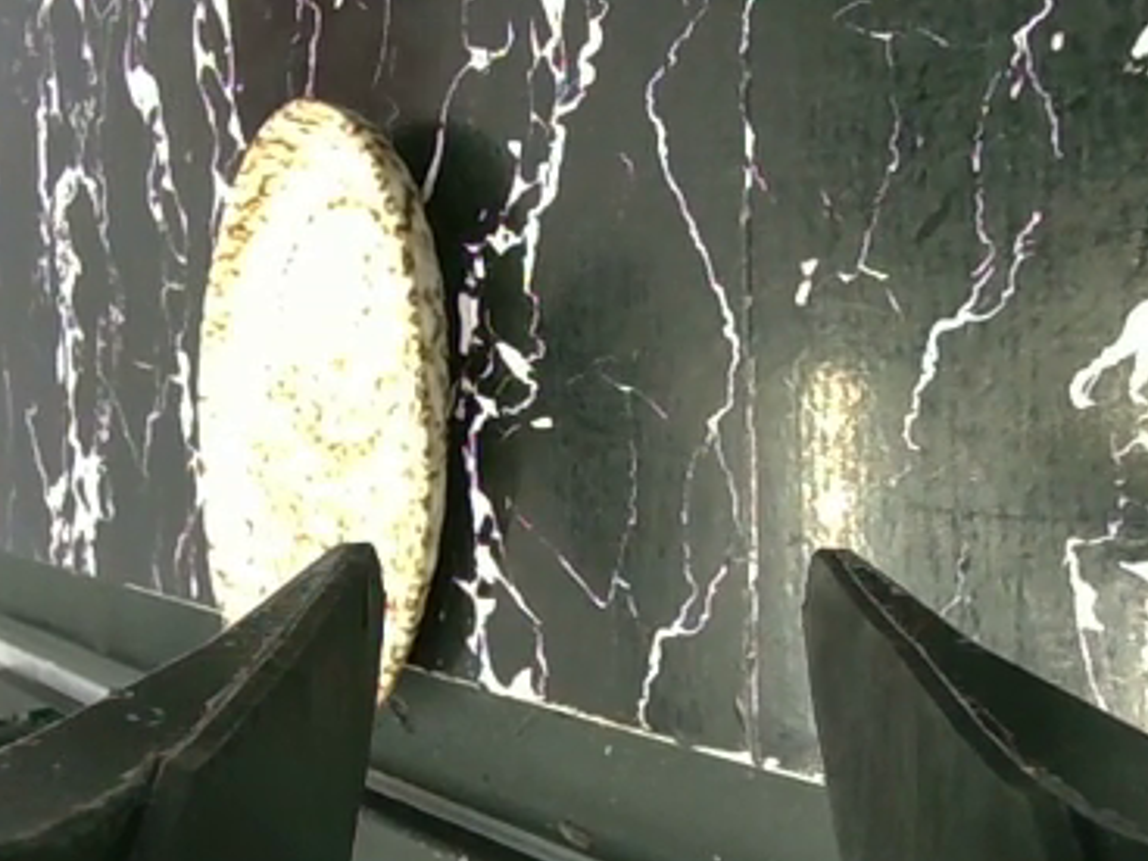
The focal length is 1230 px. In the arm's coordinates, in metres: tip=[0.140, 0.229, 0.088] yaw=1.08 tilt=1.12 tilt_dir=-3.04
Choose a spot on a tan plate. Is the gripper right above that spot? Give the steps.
Tan plate: pixel (322, 407)
Going straight down, the gripper lands at: (950, 529)
Gap right in the picture ≈ -0.186 m
Gap up in the picture ≈ 0.020 m
Picture right, in the arm's axes = (cos(yaw), sin(yaw)) = (cos(1.08), sin(1.08)) = (0.471, 0.882)
Picture up, in the arm's axes = (-sin(yaw), cos(yaw)) = (-0.882, 0.471)
Move = gap right * picture right + gap up * picture up = -0.186 * (0.471, 0.882) + 0.020 * (-0.882, 0.471) = (-0.105, -0.155) m
Target = tip + move = (0.140, 0.229) + (-0.105, -0.155) = (0.035, 0.074) m
Length of the move = sqrt((-0.105)^2 + (-0.155)^2) = 0.187 m
Lined up (within 0.02 m)? 0.187 >= 0.02, so no
